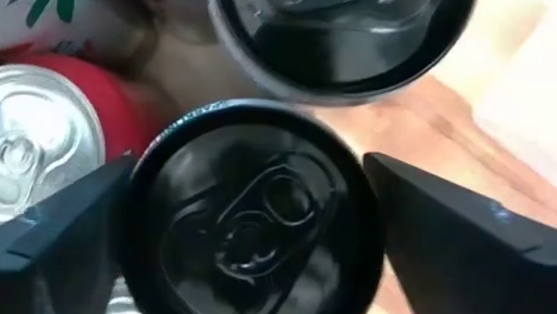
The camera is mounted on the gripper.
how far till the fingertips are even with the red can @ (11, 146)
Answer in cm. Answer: That'd be 1.8 centimetres.
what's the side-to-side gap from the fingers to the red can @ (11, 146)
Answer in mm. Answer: Something like 77 millimetres left.
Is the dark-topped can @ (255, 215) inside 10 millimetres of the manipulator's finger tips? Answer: No.
